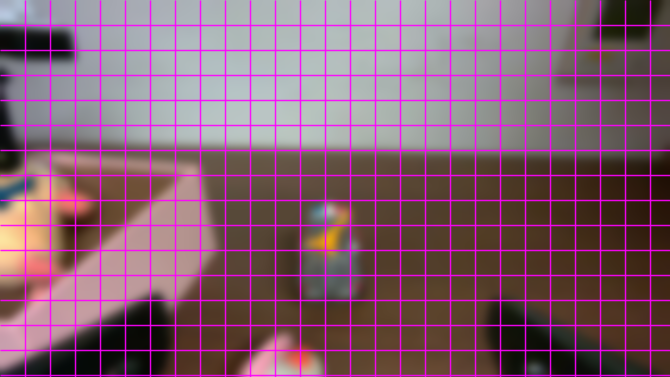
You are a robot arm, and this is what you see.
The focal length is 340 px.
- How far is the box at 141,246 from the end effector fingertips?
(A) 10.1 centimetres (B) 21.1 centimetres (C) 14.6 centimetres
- (B) 21.1 centimetres
